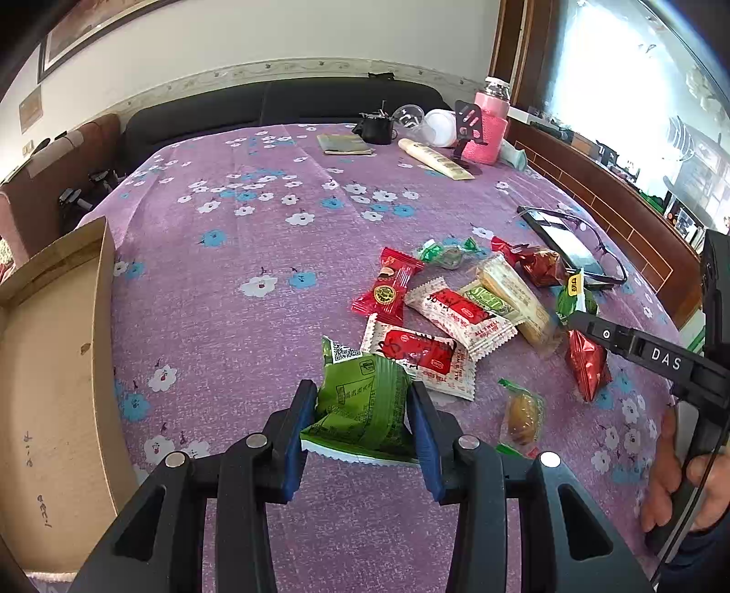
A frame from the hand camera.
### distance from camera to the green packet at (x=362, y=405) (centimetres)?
It's roughly 9.8 cm from the lens.

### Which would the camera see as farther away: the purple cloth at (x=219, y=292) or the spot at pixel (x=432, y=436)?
The purple cloth at (x=219, y=292), I'd say.

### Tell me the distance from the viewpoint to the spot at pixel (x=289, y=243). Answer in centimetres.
I'd say 22.9 cm.

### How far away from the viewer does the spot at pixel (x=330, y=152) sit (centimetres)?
Roughly 39.0 cm from the viewpoint.

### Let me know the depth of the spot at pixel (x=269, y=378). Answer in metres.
Estimated at 0.149 m.

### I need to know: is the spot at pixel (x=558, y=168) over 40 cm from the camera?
yes

